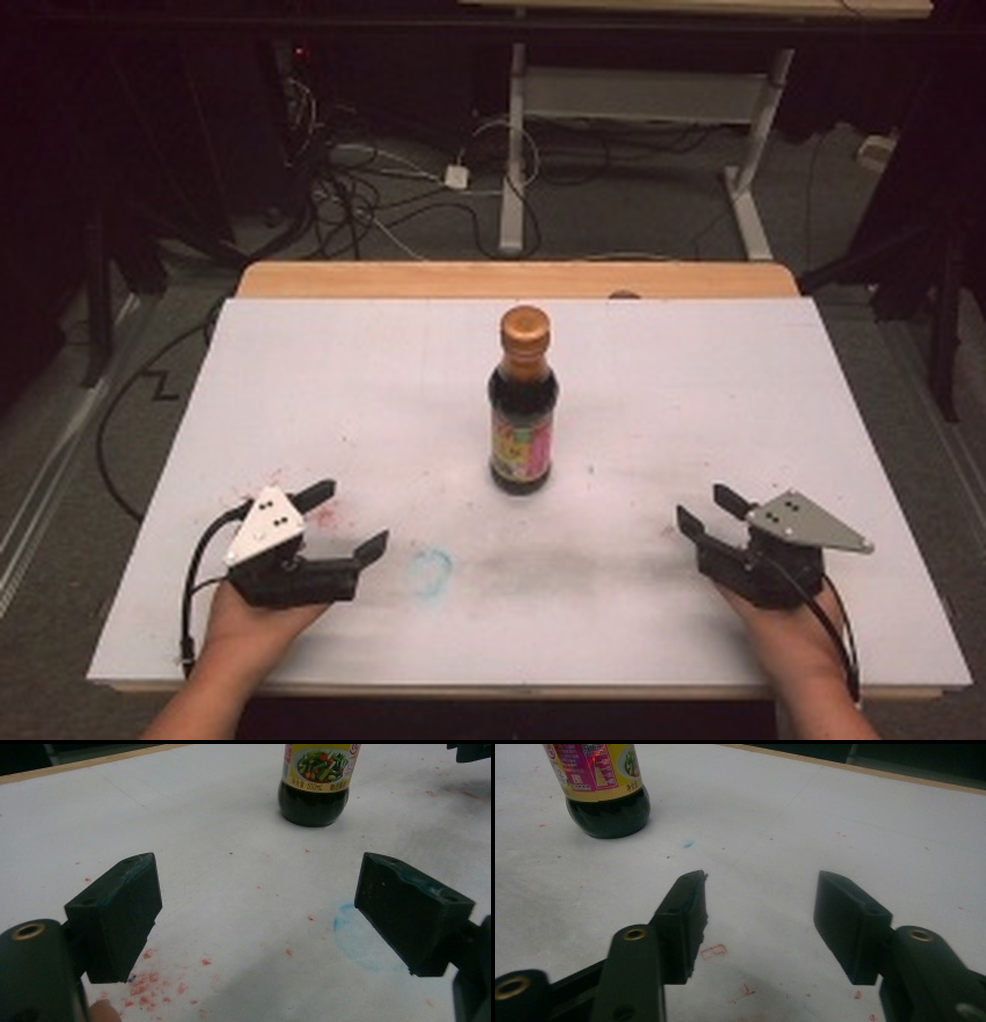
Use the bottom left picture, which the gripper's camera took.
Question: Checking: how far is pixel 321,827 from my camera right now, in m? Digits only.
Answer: 0.298

